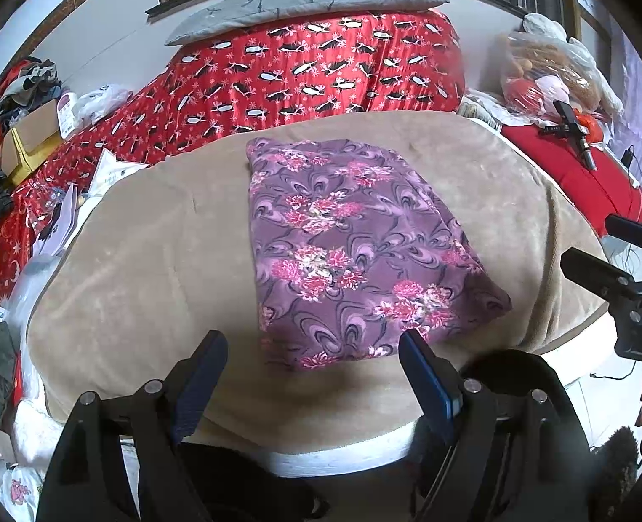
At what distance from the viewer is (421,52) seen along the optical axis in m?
0.462

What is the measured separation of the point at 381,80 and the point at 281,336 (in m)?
0.633

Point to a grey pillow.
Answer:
[292,8]

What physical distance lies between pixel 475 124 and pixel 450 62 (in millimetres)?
238

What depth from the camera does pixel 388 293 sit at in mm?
190

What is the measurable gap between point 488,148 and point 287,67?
465 millimetres

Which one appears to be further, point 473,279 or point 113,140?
point 113,140

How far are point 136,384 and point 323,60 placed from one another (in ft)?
2.226

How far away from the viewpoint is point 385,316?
0.595 feet

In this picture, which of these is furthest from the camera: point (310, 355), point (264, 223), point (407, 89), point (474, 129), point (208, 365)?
point (407, 89)

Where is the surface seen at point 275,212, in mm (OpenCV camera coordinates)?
(-47, -49, 257)

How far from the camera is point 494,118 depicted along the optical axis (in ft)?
1.913

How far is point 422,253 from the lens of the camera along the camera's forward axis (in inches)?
8.17

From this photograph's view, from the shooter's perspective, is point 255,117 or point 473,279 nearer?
point 473,279

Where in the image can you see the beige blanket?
[156,257]

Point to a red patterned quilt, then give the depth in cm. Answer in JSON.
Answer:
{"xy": [308, 72], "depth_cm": 49.1}

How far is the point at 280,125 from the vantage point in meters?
0.520

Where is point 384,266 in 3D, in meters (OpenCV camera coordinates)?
(0.051, 0.004, 0.203)

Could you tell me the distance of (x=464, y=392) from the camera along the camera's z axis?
0.064 meters

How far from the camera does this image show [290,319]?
0.182 m
